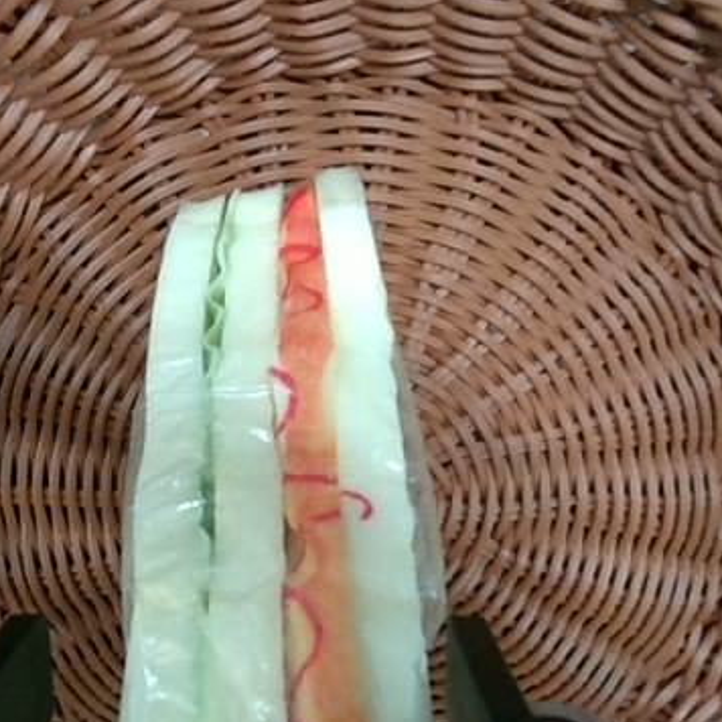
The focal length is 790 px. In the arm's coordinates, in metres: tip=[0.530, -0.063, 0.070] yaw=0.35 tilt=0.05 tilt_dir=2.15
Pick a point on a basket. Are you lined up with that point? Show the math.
Basket: at (631, 297)
Where the gripper would land: (253, 639)
Gap right in the image ≈ 0.097 m
Gap up in the image ≈ 0.070 m
Image right, in the arm's axes = (cos(yaw), sin(yaw)) = (cos(0.35), sin(0.35)) = (0.939, 0.343)
Image up, in the arm's axes = (-sin(yaw), cos(yaw)) = (-0.343, 0.939)
Move = gap right * image right + gap up * image up = 0.097 * (0.939, 0.343) + 0.070 * (-0.343, 0.939) = (0.067, 0.099) m
Target = tip + move = (0.530, -0.063) + (0.067, 0.099) = (0.597, 0.036) m
Length of the move = sqrt(0.067^2 + 0.099^2) = 0.120 m
Lined up (within 0.02 m)? 0.120 >= 0.02, so no
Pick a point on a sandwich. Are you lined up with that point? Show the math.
Sandwich: at (276, 562)
Where the gripper would land: (253, 639)
Gap right in the image ≈ 0.007 m
Gap up in the image ≈ 0.028 m
Image right, in the arm's axes = (cos(yaw), sin(yaw)) = (cos(0.35), sin(0.35)) = (0.939, 0.343)
Image up, in the arm's axes = (-sin(yaw), cos(yaw)) = (-0.343, 0.939)
Move = gap right * image right + gap up * image up = 0.007 * (0.939, 0.343) + 0.028 * (-0.343, 0.939) = (-0.003, 0.029) m
Target = tip + move = (0.530, -0.063) + (-0.003, 0.029) = (0.527, -0.034) m
Length of the move = sqrt((-0.003)^2 + 0.029^2) = 0.029 m
Lined up (within 0.02 m)? 0.029 >= 0.02, so no
